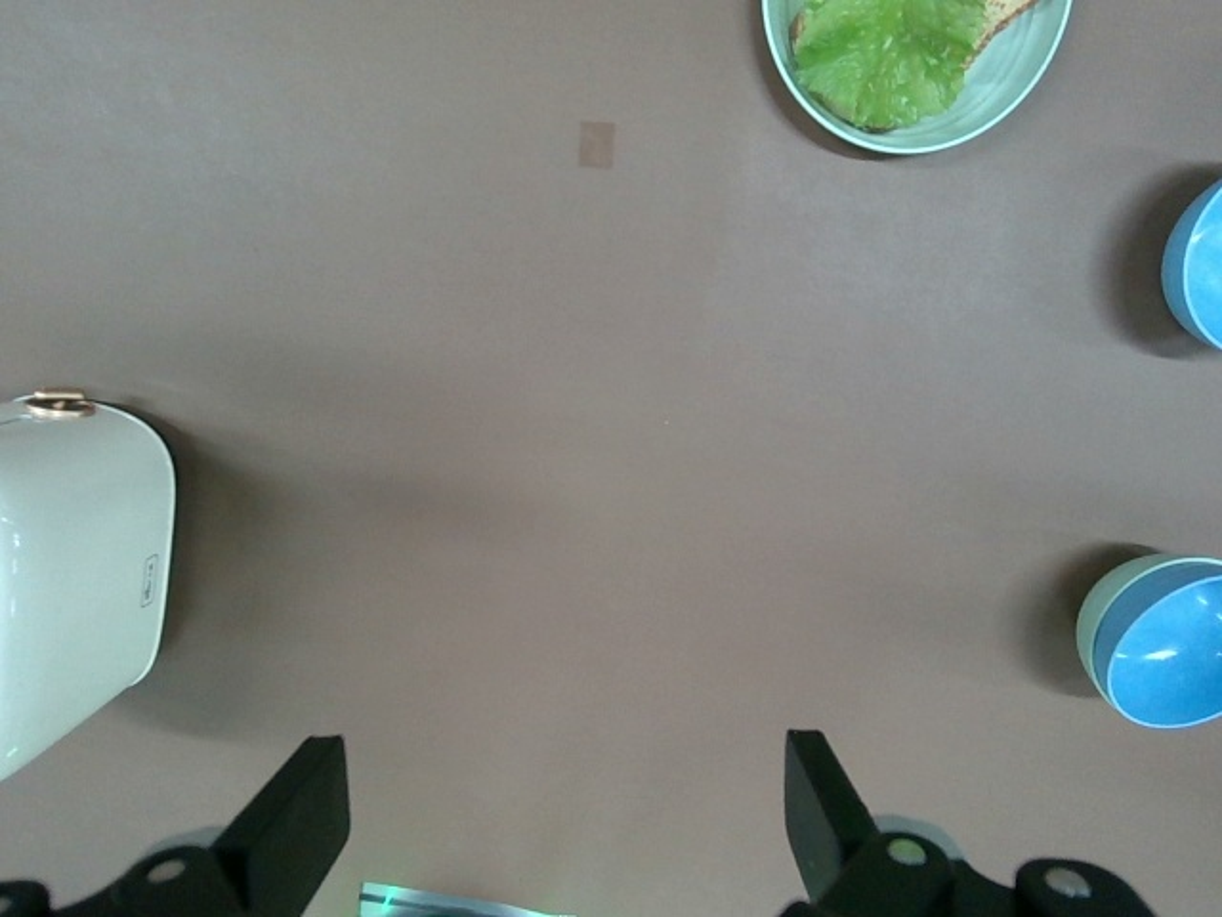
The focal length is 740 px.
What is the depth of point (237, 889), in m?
0.108
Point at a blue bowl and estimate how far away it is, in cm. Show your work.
Position in the image: (1156, 667)
Edges: (1149, 558), (1149, 726)
Size in pixels = 726 - 558 = 168 px
Actual size ≈ 12.8 cm
Distance from the camera = focal length × actual size / size in pixels = 740 × 12.8 / 168 = 56.4 cm
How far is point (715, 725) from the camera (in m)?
0.617
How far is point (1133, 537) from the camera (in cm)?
57.8
